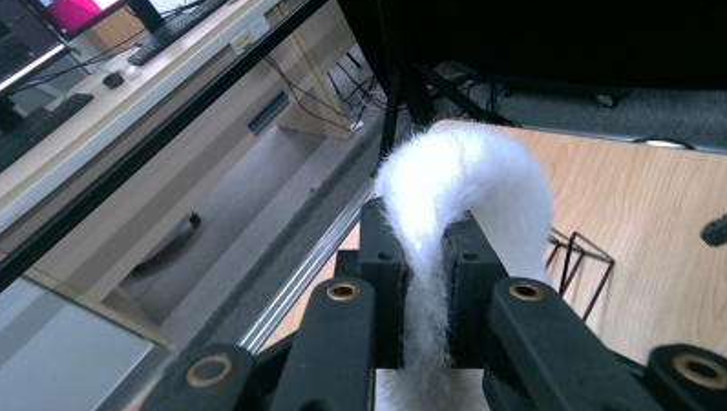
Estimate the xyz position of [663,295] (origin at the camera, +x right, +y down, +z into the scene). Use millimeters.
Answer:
(321, 96, 413)

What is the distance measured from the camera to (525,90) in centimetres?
162.6

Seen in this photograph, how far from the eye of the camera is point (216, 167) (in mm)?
1460

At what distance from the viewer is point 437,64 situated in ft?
5.871

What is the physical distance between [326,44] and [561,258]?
4.856ft

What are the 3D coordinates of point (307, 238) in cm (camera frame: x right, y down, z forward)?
(-21.7, 12.8, 155.9)

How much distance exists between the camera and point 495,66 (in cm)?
159.2

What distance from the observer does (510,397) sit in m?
0.068

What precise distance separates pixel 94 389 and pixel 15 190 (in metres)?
0.697

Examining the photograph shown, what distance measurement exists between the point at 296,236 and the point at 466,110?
836 millimetres

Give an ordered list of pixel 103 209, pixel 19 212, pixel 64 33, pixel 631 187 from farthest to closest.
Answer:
pixel 64 33 → pixel 103 209 → pixel 19 212 → pixel 631 187

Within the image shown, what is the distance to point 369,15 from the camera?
136.8cm

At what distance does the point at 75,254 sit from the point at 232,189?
83.2 cm

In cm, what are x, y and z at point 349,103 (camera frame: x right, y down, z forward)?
(-7.0, -52.9, 205.6)

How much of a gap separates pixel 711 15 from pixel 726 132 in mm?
352

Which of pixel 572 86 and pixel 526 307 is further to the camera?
pixel 572 86

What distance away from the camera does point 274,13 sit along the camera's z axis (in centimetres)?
145.0

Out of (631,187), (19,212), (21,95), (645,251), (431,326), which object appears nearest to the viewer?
(431,326)

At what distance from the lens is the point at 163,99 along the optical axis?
1.246 m

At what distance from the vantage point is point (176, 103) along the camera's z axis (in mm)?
1282

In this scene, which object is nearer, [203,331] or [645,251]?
[645,251]

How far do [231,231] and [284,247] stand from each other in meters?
0.346
